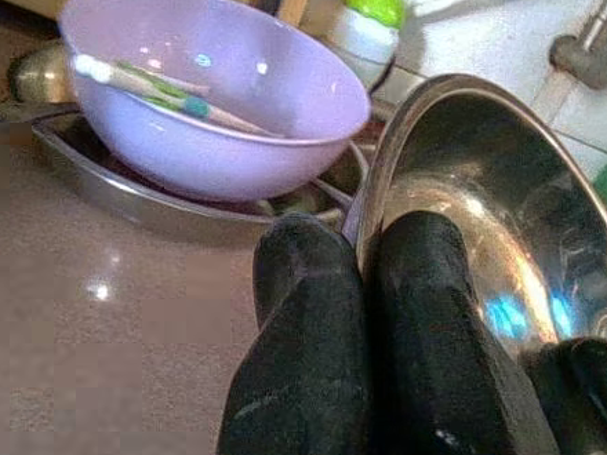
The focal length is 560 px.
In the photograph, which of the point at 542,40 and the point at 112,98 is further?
the point at 542,40

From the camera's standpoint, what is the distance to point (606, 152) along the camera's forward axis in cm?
58.0

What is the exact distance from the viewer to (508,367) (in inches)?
2.53

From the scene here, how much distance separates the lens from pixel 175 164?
0.726 feet

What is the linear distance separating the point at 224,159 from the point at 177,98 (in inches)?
1.12

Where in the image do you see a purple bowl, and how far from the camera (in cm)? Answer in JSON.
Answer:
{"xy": [203, 77], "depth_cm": 30.3}

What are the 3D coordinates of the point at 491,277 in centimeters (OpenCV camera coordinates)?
(6.7, 1.8, 19.6)

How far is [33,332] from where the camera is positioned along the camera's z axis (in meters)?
0.185

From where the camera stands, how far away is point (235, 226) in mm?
236

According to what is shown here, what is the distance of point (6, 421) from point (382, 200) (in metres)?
0.127

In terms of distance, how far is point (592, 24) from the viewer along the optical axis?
477mm

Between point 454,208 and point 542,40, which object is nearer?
point 454,208

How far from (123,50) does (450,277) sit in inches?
9.27

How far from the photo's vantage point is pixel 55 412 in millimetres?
165

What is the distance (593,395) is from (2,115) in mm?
226

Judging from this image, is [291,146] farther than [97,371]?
Yes

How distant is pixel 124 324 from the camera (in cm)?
20.2

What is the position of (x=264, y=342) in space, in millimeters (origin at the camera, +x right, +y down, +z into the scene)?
(-5, 14, 68)
